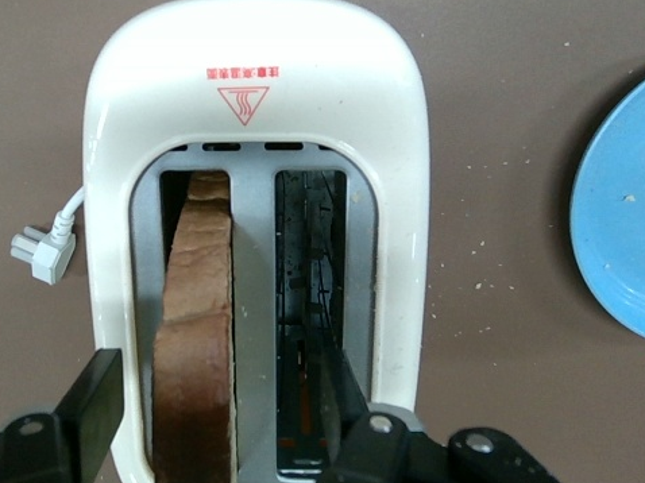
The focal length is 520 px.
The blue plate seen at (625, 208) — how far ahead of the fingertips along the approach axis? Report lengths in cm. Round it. 17 cm ahead.
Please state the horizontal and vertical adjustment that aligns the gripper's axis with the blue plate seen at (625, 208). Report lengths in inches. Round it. The gripper should go 10 in to the right and 1 in up.
